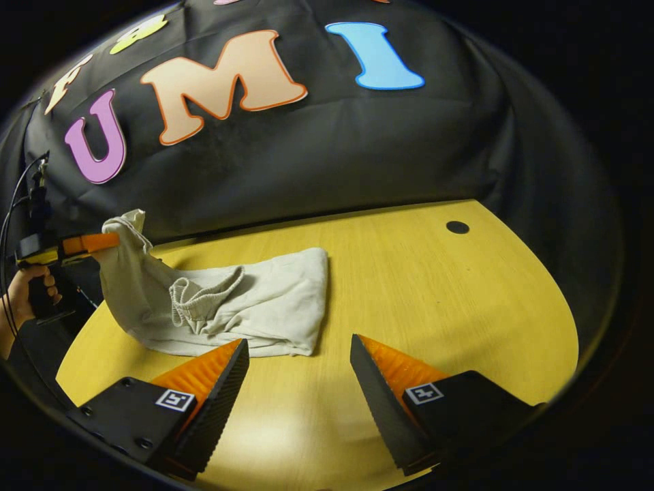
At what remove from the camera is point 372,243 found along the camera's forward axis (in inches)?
18.35

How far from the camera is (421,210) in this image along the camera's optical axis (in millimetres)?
553

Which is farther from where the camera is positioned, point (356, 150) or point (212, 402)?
point (356, 150)

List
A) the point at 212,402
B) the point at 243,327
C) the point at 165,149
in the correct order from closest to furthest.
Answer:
1. the point at 212,402
2. the point at 243,327
3. the point at 165,149

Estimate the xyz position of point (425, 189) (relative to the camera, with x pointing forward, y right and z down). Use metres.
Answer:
(0.530, 0.270, -0.168)

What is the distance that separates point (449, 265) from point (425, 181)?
0.899ft

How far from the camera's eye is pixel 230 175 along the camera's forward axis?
1.603 feet

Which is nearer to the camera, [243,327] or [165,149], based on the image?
[243,327]

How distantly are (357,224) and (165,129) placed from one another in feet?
1.90

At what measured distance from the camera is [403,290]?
0.34 m

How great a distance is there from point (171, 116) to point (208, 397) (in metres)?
0.62

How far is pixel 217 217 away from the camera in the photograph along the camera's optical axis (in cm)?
56.1

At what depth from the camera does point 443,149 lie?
444 millimetres

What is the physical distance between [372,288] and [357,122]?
1.311 feet

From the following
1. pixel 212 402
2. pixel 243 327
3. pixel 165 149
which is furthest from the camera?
pixel 165 149

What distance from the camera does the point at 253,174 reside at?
19.31 inches

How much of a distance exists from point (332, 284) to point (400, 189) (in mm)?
342

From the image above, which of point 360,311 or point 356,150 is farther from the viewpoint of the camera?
point 356,150

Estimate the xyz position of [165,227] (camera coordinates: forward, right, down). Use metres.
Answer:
(0.558, -0.513, -0.071)

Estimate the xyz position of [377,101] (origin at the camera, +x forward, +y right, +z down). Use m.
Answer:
(0.383, 0.129, -0.368)

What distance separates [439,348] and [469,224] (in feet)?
1.21

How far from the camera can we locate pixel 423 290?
332mm

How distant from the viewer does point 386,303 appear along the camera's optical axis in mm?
324
